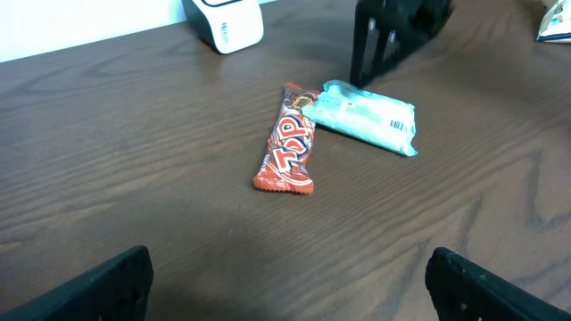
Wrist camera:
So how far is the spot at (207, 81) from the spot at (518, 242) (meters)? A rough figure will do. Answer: 0.39 m
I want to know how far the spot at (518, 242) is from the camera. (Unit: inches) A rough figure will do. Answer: 10 in
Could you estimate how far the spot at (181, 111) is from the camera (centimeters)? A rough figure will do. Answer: 35 cm
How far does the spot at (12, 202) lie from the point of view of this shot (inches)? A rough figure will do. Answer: 10 in
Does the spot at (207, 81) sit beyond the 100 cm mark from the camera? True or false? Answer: false
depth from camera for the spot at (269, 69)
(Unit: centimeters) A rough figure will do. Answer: 42 cm
